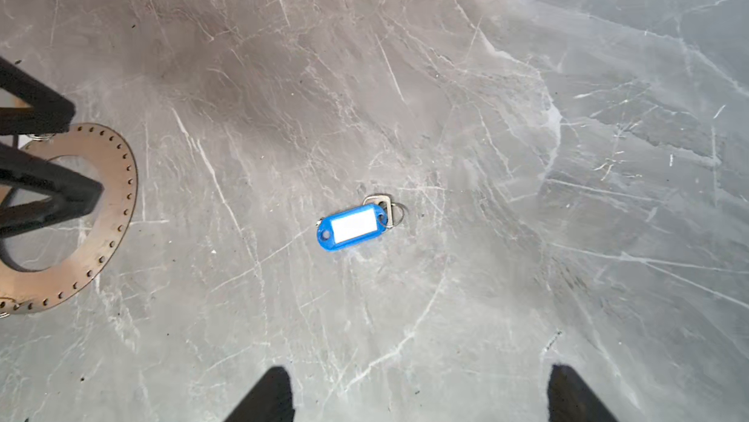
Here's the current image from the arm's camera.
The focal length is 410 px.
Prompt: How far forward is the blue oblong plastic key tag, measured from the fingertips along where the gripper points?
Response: 162mm

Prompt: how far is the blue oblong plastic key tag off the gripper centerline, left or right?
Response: 41mm left

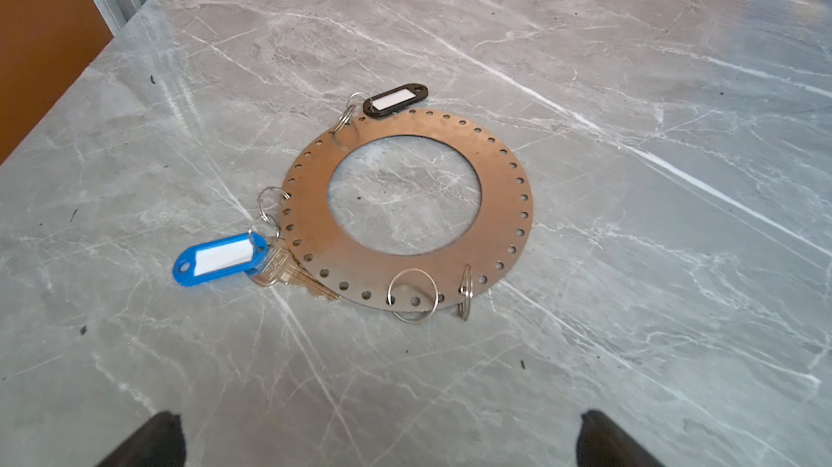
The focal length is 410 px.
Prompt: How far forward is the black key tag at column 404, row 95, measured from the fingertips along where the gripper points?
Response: 225mm

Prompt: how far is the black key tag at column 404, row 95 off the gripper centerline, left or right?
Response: 21mm right

